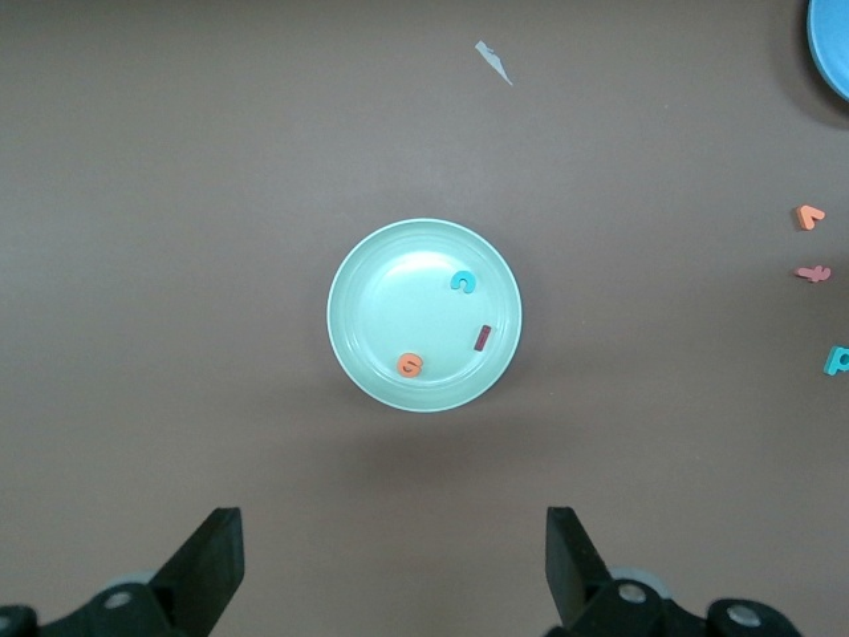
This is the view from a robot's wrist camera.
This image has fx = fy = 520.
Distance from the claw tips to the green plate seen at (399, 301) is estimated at 387 mm.
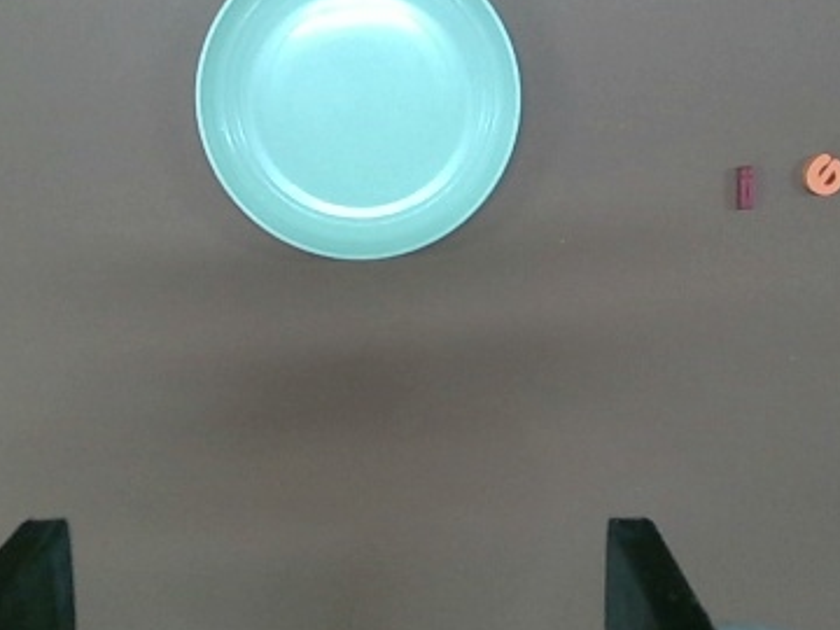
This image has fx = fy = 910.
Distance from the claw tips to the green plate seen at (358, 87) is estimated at 426 mm.
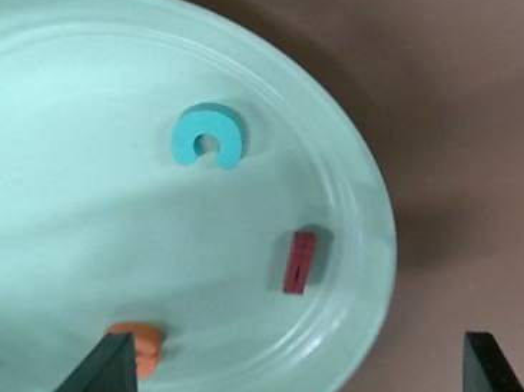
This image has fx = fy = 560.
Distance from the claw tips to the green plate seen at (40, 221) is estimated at 111 mm.
